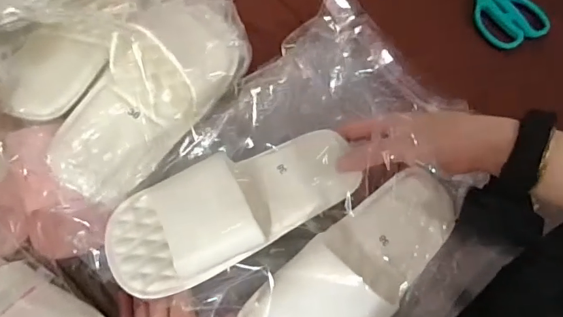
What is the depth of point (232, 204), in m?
0.35
